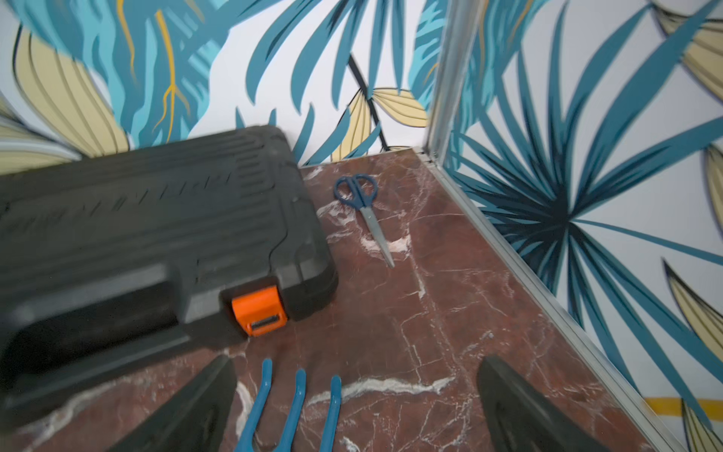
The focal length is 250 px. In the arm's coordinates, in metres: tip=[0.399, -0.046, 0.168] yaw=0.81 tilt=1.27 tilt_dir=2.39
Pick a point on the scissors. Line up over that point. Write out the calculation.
Scissors: at (367, 207)
Going straight down, the gripper lands at: (360, 442)
Gap right in the picture ≈ 0.013 m
Gap up in the picture ≈ 0.244 m
Picture right, in the arm's axes = (cos(yaw), sin(yaw)) = (cos(0.81), sin(0.81)) = (0.689, 0.724)
Picture up, in the arm's axes = (-sin(yaw), cos(yaw)) = (-0.724, 0.689)
Move = gap right × picture right + gap up × picture up = 0.013 × (0.689, 0.724) + 0.244 × (-0.724, 0.689) = (-0.168, 0.178) m
Target = tip + move = (0.399, -0.046) + (-0.168, 0.178) = (0.231, 0.132) m
Distance to move = √((-0.168)² + 0.178²) = 0.245 m
Lined up before moving (within 0.02 m)? 0.245 ≥ 0.02, so no
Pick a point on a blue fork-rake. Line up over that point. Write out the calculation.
Blue fork-rake: at (298, 407)
Going straight down, the gripper lands at: (360, 442)
Gap right in the picture ≈ -0.051 m
Gap up in the picture ≈ 0.020 m
Picture right, in the arm's axes = (cos(yaw), sin(yaw)) = (cos(0.81), sin(0.81)) = (0.689, 0.724)
Picture up, in the arm's axes = (-sin(yaw), cos(yaw)) = (-0.724, 0.689)
Move = gap right × picture right + gap up × picture up = -0.051 × (0.689, 0.724) + 0.020 × (-0.724, 0.689) = (-0.050, -0.023) m
Target = tip + move = (0.399, -0.046) + (-0.050, -0.023) = (0.349, -0.069) m
Distance to move = √((-0.050)² + (-0.023)²) = 0.055 m
Lined up before moving (within 0.02 m)? 0.055 ≥ 0.02, so no
